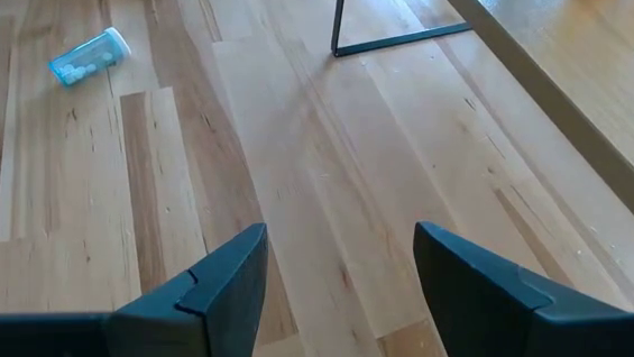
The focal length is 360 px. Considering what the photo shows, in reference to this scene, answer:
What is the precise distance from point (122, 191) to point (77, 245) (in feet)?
0.150

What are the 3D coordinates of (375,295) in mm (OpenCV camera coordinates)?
(38, 77, 239)

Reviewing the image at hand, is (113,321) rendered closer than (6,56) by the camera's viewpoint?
Yes

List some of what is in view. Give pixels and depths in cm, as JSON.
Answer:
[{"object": "blue bottle", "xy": [86, 55], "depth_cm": 30.7}]

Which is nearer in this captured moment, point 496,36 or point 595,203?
point 496,36

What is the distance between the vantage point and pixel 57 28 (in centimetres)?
34.2

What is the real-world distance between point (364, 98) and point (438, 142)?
0.247ft

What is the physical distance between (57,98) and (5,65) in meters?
0.067

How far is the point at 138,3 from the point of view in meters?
0.370

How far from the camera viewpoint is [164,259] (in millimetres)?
239

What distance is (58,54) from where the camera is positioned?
0.325m

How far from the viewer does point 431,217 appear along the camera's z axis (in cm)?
27.1

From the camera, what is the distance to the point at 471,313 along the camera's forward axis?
76 millimetres

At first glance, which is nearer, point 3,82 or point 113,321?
point 113,321

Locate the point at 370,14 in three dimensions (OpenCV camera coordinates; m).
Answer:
(0.058, -0.178, 0.391)

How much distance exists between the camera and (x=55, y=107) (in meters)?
0.295

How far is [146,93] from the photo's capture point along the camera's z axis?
31.0 cm

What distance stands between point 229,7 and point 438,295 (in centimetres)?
37.8
